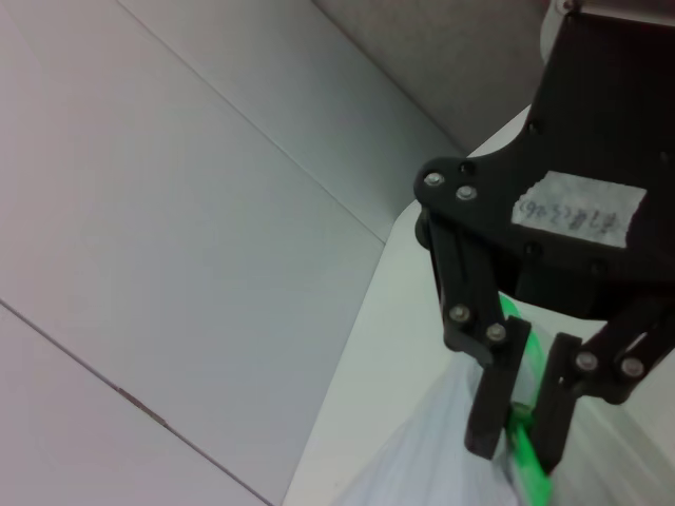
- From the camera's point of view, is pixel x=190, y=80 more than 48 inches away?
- nope
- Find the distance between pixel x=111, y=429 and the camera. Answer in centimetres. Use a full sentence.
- The estimated depth of pixel x=111, y=429 from the camera is 46.2 centimetres.
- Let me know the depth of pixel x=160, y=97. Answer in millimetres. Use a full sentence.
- From where the picture was taken, pixel x=160, y=97 is about 669 millimetres away.
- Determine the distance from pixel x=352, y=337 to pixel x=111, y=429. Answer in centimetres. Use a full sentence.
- A straight line from pixel x=352, y=337 to pixel x=111, y=429 would be 27.4 centimetres long.
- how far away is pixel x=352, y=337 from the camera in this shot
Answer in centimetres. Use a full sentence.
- The range from the camera to pixel x=352, y=337 is 66.6 centimetres.
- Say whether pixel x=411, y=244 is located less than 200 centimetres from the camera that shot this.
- yep
